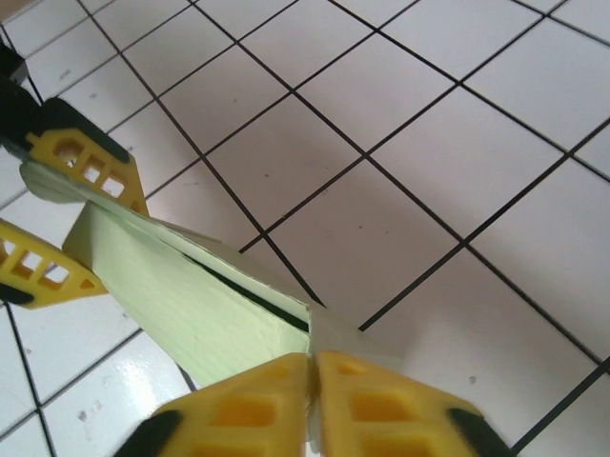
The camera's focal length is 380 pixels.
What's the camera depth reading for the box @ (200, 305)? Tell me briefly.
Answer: Roughly 5.3 inches.
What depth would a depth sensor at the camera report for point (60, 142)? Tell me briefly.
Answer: About 6.2 inches from the camera.
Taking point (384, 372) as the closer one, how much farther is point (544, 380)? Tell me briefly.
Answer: Approximately 5.2 inches.
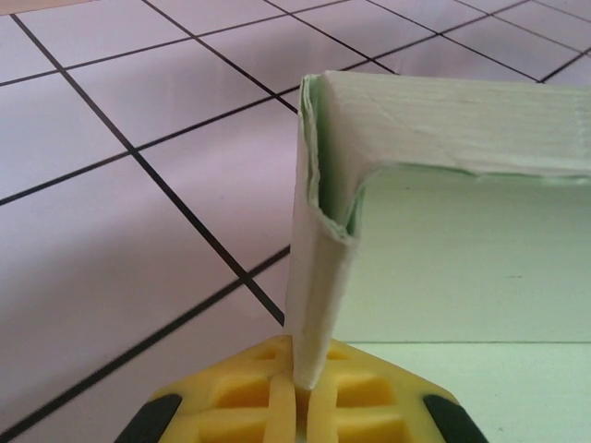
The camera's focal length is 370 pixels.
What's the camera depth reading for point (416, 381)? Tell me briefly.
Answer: Roughly 2.7 inches.
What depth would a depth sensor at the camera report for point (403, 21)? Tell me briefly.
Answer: About 13.8 inches from the camera.
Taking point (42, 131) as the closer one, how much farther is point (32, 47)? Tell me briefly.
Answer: Approximately 2.1 inches.
